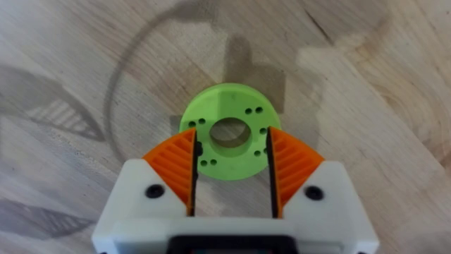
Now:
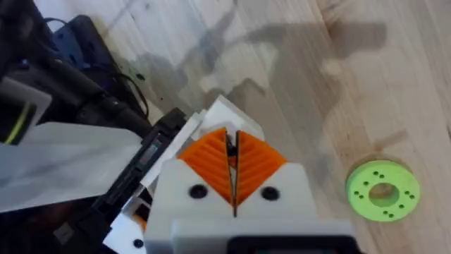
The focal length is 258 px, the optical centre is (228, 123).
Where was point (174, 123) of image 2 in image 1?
moved
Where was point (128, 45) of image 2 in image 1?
out of view
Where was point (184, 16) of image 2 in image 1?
out of view
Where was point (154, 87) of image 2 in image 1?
out of view
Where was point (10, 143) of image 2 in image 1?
out of view
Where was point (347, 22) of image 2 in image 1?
out of view
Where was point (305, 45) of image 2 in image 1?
out of view
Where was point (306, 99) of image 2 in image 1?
[95, 60]
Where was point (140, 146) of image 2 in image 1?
out of view
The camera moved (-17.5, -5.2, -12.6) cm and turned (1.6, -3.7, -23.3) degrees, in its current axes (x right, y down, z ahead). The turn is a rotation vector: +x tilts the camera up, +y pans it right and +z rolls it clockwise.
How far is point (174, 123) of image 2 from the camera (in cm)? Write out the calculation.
Same point in image 1: it moved, so can't triangulate
Depth by eye ≈ 21.3 cm
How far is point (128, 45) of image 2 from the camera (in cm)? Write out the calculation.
Same point in image 1: out of view, so can't triangulate
Depth by eye ≈ 37.6 cm
